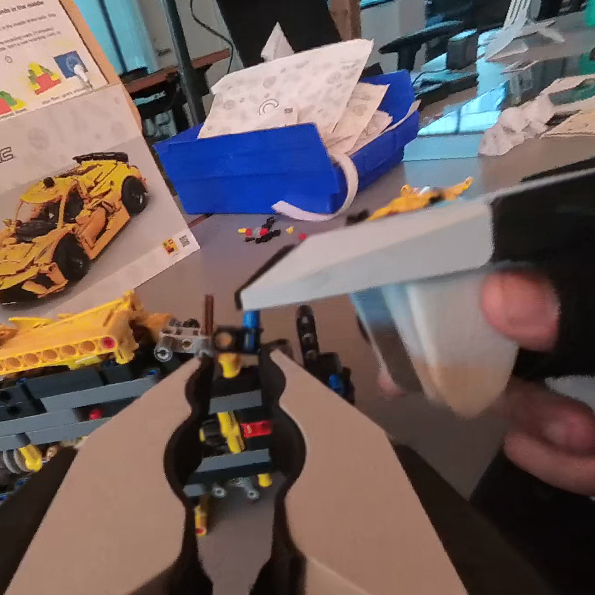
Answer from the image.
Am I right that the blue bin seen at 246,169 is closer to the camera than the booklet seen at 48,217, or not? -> nope
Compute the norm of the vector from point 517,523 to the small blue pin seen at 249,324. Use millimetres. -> 132 mm
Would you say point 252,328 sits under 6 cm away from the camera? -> nope
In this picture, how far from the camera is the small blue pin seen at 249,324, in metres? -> 0.144 m
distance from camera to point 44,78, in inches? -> 21.1 in
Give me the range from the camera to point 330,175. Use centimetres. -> 56.5 cm
